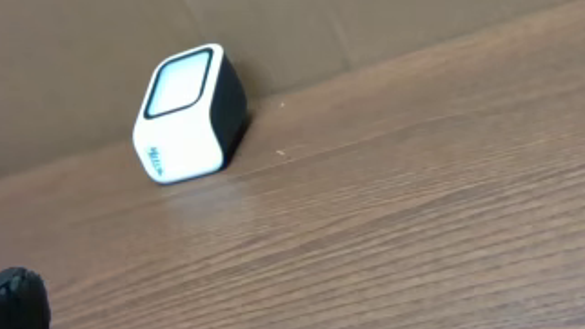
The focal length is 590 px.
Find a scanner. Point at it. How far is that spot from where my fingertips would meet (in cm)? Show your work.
Where the fingertips would meet: pixel (351, 301), depth ~ 9.5 cm
Scanner: pixel (189, 115), depth ~ 55.8 cm
Ahead = object depth - fingertip depth = 55.8 - 9.5 = 46.3 cm
Right of the fingertips ~ -15.4 cm
Down from the fingertips ~ -0.6 cm
Straight-line distance = sqrt(ahead**2 + right**2 + down**2) = sqrt(46.3**2 + (-15.4)**2 + (-0.6)**2) = 48.8 cm
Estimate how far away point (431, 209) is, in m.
0.40
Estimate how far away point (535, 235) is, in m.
0.34
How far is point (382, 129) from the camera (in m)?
0.52
